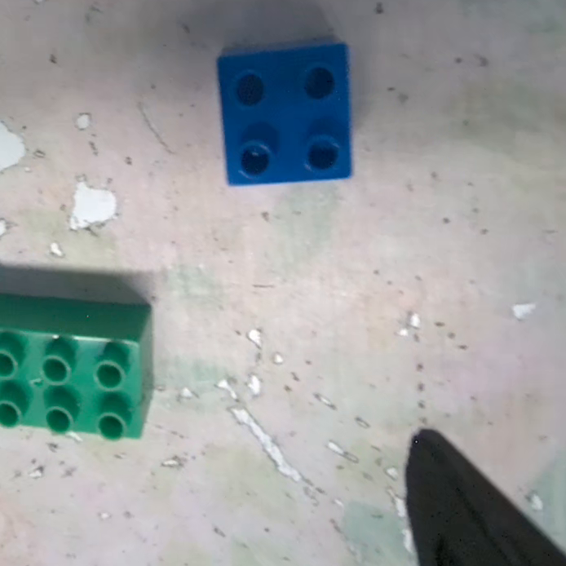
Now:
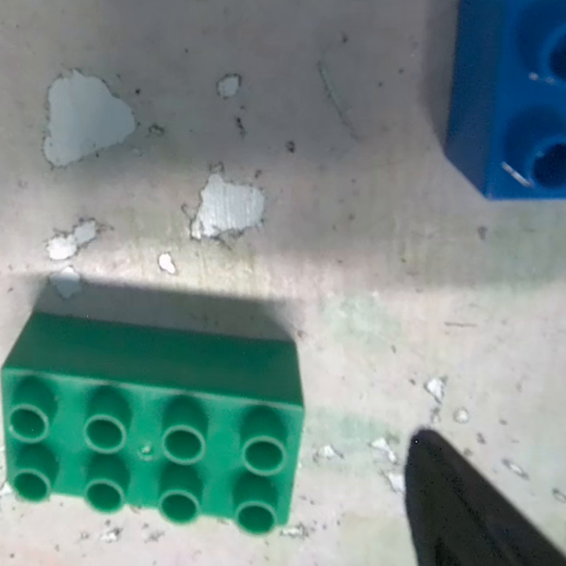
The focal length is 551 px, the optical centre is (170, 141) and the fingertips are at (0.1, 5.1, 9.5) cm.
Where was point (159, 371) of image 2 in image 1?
[45, 323]
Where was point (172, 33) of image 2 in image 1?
[43, 87]
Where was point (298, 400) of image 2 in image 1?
[144, 342]
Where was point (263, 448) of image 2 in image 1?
[107, 370]
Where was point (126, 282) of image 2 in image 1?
[30, 265]
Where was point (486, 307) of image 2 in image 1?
[279, 272]
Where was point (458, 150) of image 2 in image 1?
[228, 157]
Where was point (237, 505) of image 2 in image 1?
[98, 417]
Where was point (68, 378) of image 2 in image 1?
out of view
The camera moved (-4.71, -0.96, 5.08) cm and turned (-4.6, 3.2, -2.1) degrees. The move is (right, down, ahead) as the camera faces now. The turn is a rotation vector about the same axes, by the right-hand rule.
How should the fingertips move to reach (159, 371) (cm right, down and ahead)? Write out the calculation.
In image 1: (45, 323)
Lens distortion: small
With the camera's turn undone = (45, 323) rotated by (4.6, -3.2, 2.1) degrees = (10, 272)
Parallax in x = 10 - 159 = -149 px
Pixels from centre = 10 - 170 = -160 px
Depth = (focal length · move right - pixels from centre · move ahead) / parallax = (551 · (-4.71) - (-160) · 5.08) / (-149) = (-2595.21 - (-812.8)) / (-149) = -1782.41 / (-149) = 12.0 cm
Right of the camera ≈ -0.2 cm
Down from the camera ≈ 4.7 cm
From the fingertips = (right, down, depth) - fingertips = (-0.2, 4.7, 12.0) - (0.1, 5.1, 9.5) = (-0.3, -0.4, 2.5) cm
Between the fingers? no
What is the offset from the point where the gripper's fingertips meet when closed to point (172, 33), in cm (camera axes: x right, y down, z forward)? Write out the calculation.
In image 1: (43, 87)
Lens distortion: small
With the camera's turn undone = (43, 87) rotated by (4.6, -3.2, 2.1) degrees = (11, 35)
Parallax in x = 11 - 172 = -161 px
Pixels from centre = 11 - 170 = -159 px
Depth = (focal length · move right - pixels from centre · move ahead) / parallax = (551 · (-4.71) - (-159) · 5.08) / (-161) = (-2595.21 - (-807.72)) / (-161) = -1787.49 / (-161) = 11.1 cm
Right of the camera ≈ 0.0 cm
Down from the camera ≈ -2.0 cm
From the fingertips = (right, down, depth) - fingertips = (0.0, -2.0, 11.1) - (0.1, 5.1, 9.5) = (-0.1, -7.1, 1.6) cm
Between the fingers? no
